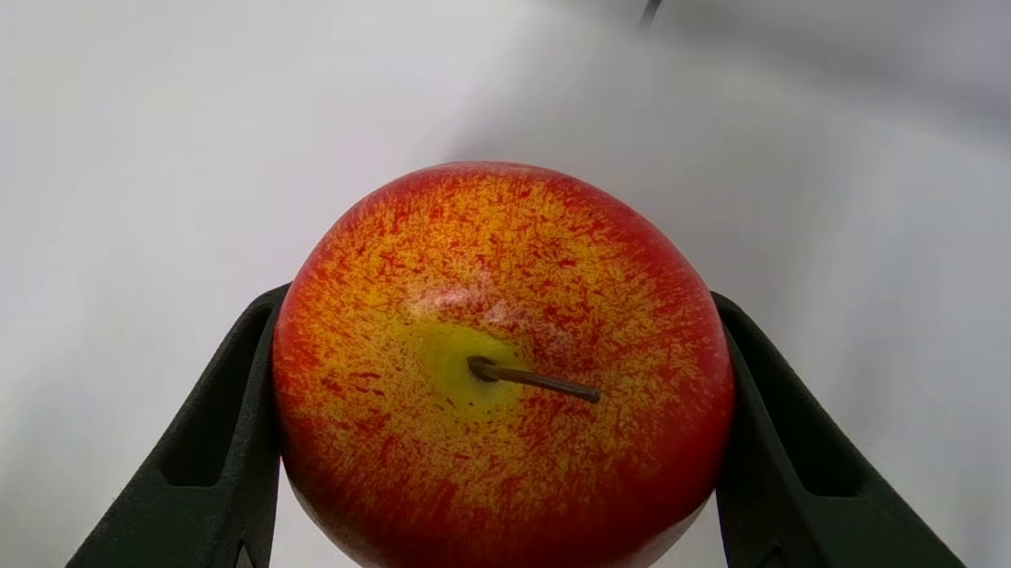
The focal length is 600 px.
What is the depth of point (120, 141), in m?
0.246
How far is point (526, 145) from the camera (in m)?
0.244
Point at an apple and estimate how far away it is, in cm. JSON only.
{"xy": [501, 370], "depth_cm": 8.7}
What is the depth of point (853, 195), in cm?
23.7
